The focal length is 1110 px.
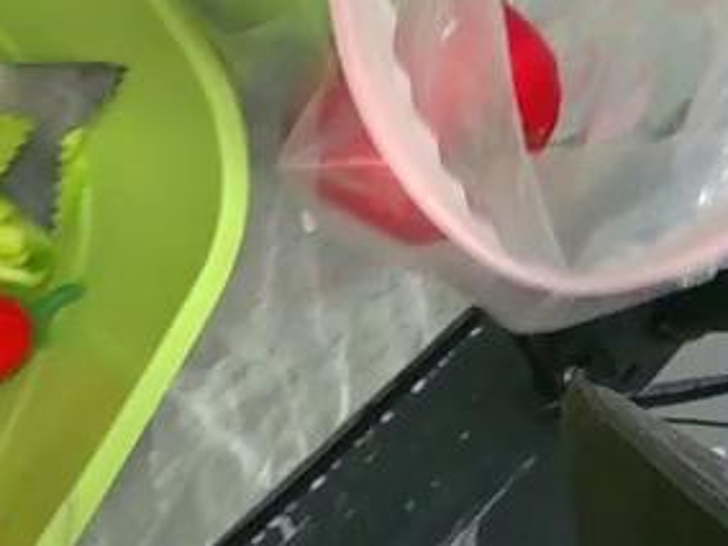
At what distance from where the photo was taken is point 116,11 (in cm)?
30.1

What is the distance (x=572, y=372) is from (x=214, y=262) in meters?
0.231

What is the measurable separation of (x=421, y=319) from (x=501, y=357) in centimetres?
4.5

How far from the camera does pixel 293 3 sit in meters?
0.271

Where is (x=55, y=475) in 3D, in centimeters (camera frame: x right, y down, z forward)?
(-7.9, 5.2, 27.8)

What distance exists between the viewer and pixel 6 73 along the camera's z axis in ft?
1.020

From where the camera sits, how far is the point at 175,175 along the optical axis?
1.029 ft

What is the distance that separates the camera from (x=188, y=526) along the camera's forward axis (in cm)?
37.7

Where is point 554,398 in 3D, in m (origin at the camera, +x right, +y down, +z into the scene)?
(0.082, 0.054, 0.486)

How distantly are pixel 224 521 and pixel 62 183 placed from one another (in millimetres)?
136

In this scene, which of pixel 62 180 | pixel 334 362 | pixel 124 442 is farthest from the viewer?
pixel 334 362

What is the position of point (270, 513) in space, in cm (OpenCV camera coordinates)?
(-3.5, 8.8, 40.2)

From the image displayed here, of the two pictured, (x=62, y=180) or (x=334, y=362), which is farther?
(x=334, y=362)

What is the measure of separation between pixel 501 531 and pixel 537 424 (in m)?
0.049

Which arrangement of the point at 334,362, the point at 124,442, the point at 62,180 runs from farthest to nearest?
the point at 334,362 → the point at 62,180 → the point at 124,442

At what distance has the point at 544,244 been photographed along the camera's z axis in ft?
0.636

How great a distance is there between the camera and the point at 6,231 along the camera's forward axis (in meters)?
0.308

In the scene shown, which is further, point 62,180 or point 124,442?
point 62,180

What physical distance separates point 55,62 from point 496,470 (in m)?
0.252

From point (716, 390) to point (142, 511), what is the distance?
287 mm

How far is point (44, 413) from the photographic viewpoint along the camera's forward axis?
300 mm

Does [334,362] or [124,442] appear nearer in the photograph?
[124,442]

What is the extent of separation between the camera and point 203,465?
15.08 inches
